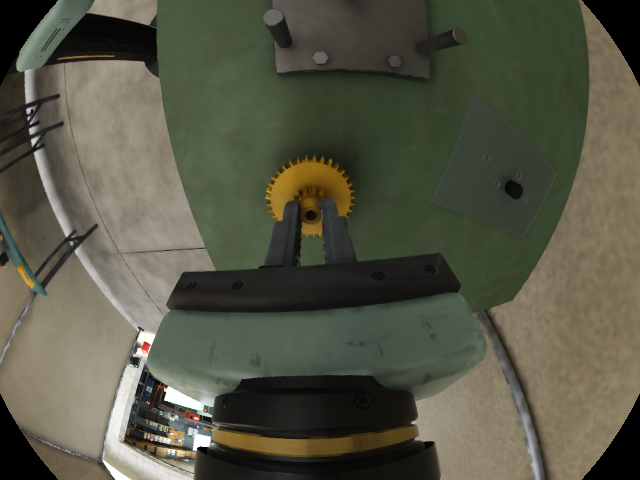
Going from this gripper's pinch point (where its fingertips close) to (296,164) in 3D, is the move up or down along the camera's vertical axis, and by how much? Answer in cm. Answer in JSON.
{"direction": "up", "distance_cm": 3.5}

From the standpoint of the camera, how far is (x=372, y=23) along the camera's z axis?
0.10 meters

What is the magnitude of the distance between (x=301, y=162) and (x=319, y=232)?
66 millimetres

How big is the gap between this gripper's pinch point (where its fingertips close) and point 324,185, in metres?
0.02

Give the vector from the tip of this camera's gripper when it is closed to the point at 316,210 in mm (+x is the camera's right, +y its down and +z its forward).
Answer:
(4, 1, -9)

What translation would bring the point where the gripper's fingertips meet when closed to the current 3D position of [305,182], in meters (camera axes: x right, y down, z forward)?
(-0.005, -0.023, 0.003)

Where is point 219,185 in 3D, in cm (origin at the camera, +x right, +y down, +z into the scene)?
(-10.2, -5.5, 19.6)

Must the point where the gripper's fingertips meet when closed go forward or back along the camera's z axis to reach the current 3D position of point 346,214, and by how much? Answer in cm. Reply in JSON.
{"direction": "forward", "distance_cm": 2.3}

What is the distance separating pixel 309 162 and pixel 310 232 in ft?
0.21

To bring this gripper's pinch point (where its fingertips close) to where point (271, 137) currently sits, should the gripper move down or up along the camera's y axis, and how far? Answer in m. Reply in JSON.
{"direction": "up", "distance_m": 0.069}

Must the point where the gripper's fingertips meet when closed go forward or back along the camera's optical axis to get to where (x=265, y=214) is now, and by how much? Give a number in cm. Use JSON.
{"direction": "forward", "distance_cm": 5.7}

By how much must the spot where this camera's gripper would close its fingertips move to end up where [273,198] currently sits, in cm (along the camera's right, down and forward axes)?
(-3.2, -1.2, 1.0)

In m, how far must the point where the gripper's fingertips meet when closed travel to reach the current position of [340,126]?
0.08

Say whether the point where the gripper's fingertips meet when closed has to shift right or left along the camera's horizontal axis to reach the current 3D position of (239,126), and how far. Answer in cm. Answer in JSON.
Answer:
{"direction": "left", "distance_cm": 6.5}

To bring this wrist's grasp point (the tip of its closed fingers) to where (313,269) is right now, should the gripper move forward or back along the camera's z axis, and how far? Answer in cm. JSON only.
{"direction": "back", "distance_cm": 8.5}

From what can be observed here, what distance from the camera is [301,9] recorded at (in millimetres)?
97

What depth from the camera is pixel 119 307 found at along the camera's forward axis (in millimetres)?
1826

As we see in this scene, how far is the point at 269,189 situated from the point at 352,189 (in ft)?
0.22

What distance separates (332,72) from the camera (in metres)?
0.14

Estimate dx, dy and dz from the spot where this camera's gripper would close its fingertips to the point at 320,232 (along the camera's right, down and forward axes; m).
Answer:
(0.007, 0.016, 0.032)
